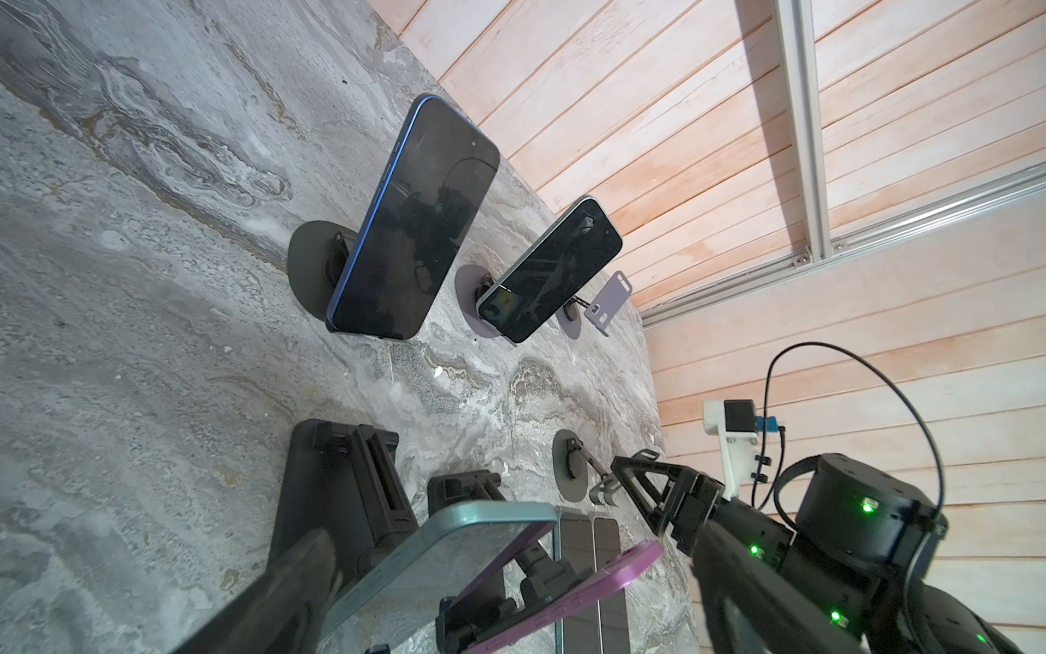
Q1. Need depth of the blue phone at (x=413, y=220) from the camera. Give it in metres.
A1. 0.227 metres or so.

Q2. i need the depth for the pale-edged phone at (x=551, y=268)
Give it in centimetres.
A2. Looks like 33.5 centimetres.

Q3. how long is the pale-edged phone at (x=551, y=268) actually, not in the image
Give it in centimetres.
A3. I'd guess 14.0 centimetres.

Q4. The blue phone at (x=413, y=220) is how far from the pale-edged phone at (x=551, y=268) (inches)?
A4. They're about 5.7 inches apart.

